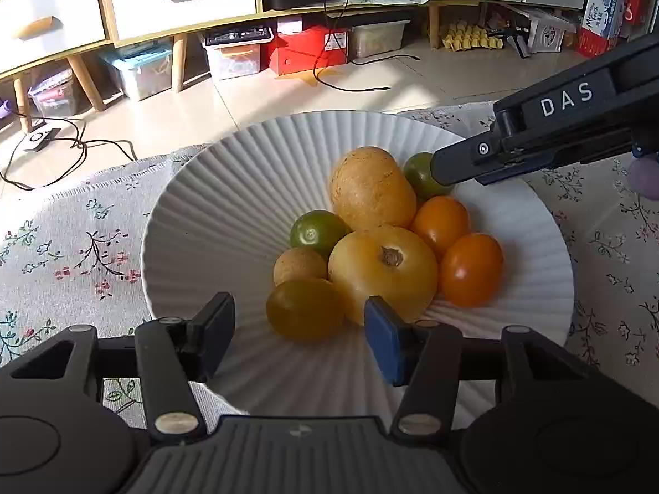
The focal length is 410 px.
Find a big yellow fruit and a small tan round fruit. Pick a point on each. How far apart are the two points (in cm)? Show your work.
Big yellow fruit: pixel (381, 264), depth ≈ 17.0 cm
Small tan round fruit: pixel (297, 264), depth ≈ 18.1 cm
Gap across the image ≈ 3.5 cm
Depth gap = 18.1 − 17.0 = 1.1 cm
Distance = √(gap across the image² + depth gap²) = √(3.5² + 1.1²) = 3.7 cm
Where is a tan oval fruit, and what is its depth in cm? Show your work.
Position in the image: (370, 186)
Opposite edges: (328, 191), (411, 185)
Size in the image = √((411 − 328)² + (191 − 185)²) = 83 px
Actual size ≈ 4.1 cm
Depth = focal length × actual size / size in the image = 410 × 4.1 / 83 = 20.3 cm
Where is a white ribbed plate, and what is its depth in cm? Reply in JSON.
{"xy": [222, 195], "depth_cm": 21.9}
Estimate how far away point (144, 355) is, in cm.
8.3
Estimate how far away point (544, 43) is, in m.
1.350
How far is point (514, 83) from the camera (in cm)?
113.9
